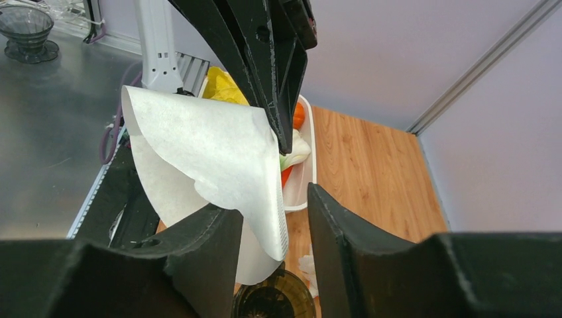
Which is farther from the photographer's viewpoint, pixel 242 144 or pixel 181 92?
pixel 181 92

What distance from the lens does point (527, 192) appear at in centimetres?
61.4

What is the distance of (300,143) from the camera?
646 mm

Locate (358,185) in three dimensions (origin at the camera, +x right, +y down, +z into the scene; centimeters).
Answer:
(20.9, 7.3, 74.2)

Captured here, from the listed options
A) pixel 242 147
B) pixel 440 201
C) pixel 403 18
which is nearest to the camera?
pixel 242 147

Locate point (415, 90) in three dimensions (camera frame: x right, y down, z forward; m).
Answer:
(0.424, -0.207, 0.875)

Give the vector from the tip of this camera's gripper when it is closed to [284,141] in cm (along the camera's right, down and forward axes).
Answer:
(1.0, -2.9, 4.4)

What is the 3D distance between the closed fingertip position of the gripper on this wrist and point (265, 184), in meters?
0.005

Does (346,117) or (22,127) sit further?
(346,117)

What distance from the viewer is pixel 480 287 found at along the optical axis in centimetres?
3.0

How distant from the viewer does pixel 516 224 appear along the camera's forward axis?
0.620 metres

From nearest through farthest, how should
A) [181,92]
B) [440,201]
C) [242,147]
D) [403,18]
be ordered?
[242,147], [181,92], [403,18], [440,201]

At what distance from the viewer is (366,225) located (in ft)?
0.296

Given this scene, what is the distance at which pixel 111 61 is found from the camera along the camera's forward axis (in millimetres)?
710

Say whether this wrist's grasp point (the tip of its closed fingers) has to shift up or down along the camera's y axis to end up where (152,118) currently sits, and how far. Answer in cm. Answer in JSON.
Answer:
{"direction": "up", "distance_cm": 3.6}

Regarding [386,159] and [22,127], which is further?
[386,159]

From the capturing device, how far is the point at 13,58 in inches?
24.40

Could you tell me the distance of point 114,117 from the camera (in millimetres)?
620

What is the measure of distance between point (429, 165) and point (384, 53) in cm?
38.2

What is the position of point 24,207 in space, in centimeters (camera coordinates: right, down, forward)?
(-41.9, 8.2, 46.6)

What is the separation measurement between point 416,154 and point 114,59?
0.909 m

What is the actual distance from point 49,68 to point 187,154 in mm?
717

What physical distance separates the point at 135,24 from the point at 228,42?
725 millimetres

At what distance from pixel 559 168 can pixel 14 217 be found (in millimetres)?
1003

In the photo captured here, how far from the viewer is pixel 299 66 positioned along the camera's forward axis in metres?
0.217

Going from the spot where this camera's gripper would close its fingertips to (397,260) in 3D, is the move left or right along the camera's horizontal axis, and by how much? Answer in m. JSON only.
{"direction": "right", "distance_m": 0.024}

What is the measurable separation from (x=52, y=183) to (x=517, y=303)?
63.6cm
